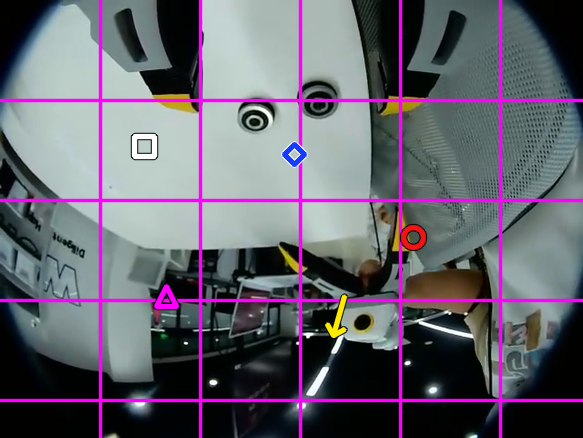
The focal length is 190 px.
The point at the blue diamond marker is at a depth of 27 centimetres.
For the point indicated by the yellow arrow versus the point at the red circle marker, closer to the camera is the point at the red circle marker.
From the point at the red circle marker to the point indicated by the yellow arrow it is 494 centimetres.
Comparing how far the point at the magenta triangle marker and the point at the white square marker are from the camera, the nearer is the point at the white square marker.
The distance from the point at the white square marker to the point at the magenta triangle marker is 241 centimetres.
